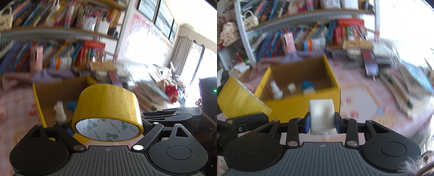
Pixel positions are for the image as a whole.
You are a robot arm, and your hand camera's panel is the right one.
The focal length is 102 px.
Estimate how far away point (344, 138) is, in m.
0.25
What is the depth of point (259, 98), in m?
0.26
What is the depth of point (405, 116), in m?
0.26
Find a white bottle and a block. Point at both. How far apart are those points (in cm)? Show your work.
White bottle: pixel (276, 90), depth ≈ 28.6 cm
Block: pixel (321, 116), depth ≈ 12.4 cm
Offset across the image ≈ 13.9 cm
Depth offset = 28.6 − 12.4 = 16.2 cm
Total distance = √(offset across the image² + depth offset²) = √(13.9² + 16.2²) = 21.3 cm
